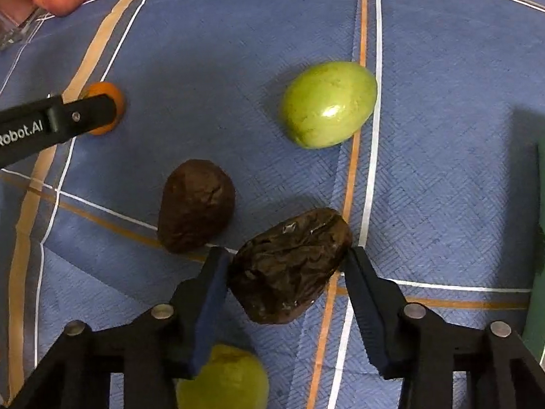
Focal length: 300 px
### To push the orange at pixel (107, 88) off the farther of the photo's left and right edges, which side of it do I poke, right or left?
left

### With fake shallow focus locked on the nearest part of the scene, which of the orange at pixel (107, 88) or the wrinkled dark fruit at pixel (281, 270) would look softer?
the orange

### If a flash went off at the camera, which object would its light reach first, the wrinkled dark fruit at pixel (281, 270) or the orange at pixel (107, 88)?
the wrinkled dark fruit

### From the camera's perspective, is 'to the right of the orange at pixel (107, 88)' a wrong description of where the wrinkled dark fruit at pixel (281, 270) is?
no

